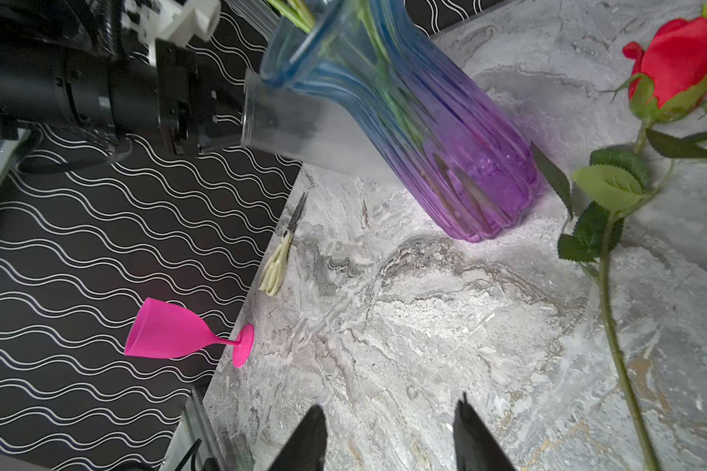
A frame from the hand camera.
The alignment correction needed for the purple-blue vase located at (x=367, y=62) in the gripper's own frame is 0.9 cm left and 10.0 cm up.
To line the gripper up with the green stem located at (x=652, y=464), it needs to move 14.9 cm right.
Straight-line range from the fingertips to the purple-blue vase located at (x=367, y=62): 15.9 cm.
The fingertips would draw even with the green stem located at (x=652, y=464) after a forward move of 3.6 cm.
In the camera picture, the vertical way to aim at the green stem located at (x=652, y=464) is down.
